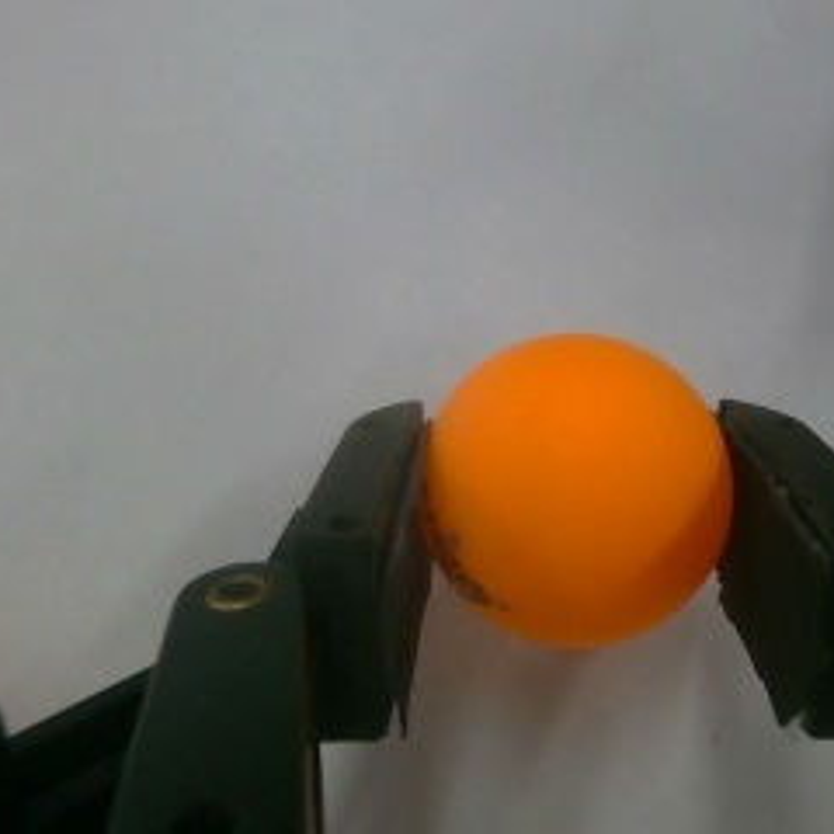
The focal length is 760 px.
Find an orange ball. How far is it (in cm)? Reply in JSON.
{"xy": [575, 512], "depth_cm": 7.1}
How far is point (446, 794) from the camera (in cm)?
10.6
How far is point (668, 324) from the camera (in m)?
0.16
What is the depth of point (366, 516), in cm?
7.0
